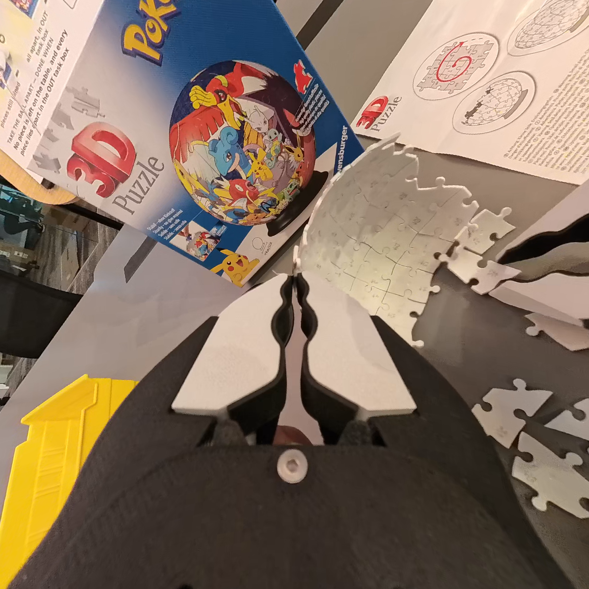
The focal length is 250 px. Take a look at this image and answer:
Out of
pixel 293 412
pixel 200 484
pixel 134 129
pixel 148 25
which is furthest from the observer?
pixel 293 412

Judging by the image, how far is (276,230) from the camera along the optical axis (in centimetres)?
25.8

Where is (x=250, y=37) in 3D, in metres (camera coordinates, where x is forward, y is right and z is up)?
(0.164, -0.029, 0.171)

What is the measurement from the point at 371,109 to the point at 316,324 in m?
0.280

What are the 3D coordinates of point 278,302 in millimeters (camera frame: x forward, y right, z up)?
(102, -7, -3)

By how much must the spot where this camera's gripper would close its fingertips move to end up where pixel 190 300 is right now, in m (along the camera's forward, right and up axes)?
(0.226, -0.156, -0.020)

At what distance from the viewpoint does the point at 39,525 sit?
12.57 inches

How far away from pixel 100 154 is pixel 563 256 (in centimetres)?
31.9

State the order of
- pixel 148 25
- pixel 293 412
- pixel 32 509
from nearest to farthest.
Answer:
pixel 148 25
pixel 293 412
pixel 32 509

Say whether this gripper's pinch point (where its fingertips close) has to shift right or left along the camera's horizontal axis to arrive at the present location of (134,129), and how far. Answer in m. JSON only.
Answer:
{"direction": "left", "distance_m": 0.115}

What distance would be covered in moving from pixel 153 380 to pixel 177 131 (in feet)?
0.628

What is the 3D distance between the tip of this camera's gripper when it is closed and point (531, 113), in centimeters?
21.3

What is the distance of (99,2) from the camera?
0.635 ft

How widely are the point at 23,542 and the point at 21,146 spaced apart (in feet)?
1.503

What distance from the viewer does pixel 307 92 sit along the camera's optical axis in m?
0.191

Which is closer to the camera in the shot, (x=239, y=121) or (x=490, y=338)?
(x=490, y=338)

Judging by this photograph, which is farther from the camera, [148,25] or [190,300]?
[190,300]

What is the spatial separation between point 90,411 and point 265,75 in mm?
344

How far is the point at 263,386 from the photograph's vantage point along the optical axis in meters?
0.068

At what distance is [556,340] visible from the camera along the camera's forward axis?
145 millimetres

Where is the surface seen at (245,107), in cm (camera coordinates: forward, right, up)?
(18.7, -3.7, 14.1)

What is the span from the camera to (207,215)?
0.751 ft

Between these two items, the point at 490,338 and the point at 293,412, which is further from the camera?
the point at 293,412

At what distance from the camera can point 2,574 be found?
0.931 ft

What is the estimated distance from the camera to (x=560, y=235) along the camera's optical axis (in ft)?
0.386

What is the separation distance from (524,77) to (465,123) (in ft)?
0.142

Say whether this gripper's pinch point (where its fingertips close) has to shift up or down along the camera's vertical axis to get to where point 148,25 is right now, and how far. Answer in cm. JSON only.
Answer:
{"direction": "up", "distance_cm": 15.2}
